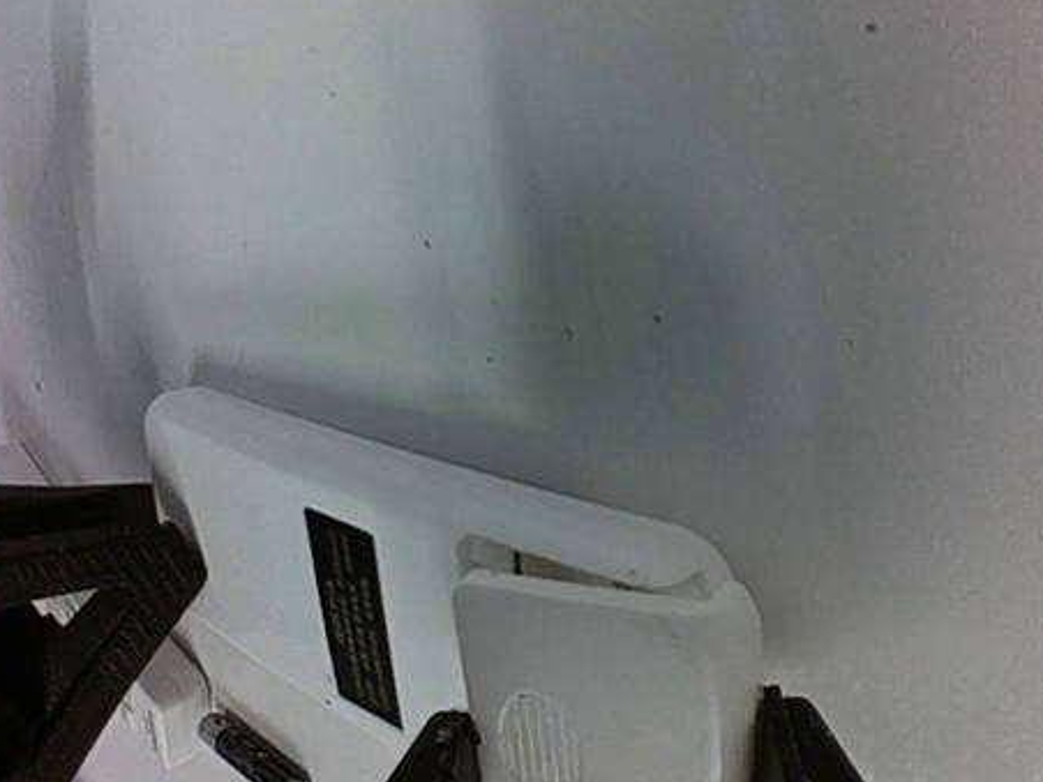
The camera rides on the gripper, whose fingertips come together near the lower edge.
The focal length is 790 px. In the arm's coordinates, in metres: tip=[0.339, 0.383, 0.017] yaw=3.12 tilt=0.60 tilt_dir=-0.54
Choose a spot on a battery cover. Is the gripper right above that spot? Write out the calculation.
Battery cover: at (589, 709)
Going straight down, the gripper lands at: (613, 747)
Error right in the picture: about 0.002 m
Error up in the picture: about 0.013 m
Picture right, in the arm's axes = (cos(yaw), sin(yaw)) = (cos(3.12), sin(3.12)) = (-1.000, 0.022)
Picture up, in the arm's axes = (-sin(yaw), cos(yaw)) = (-0.022, -1.000)
Move = error right * picture right + error up * picture up = 0.002 * (-1.000, 0.022) + 0.013 * (-0.022, -1.000) = (-0.002, -0.013) m
New position = tip + move = (0.339, 0.383) + (-0.002, -0.013) = (0.337, 0.370) m
Length of the move = sqrt((-0.002)^2 + (-0.013)^2) = 0.013 m
Lined up (within 0.02 m)? 0.013 < 0.02, so yes
